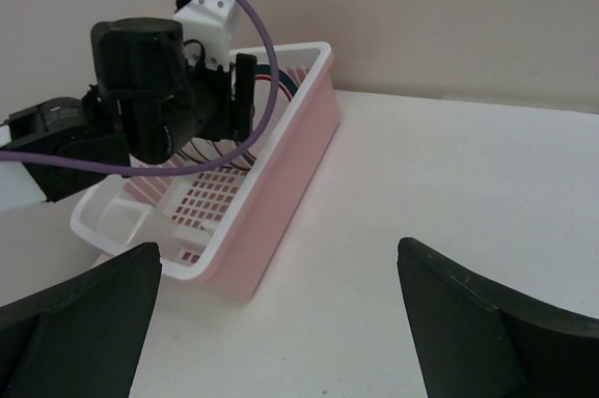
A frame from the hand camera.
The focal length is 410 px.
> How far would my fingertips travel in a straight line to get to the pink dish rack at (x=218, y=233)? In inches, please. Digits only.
13.8
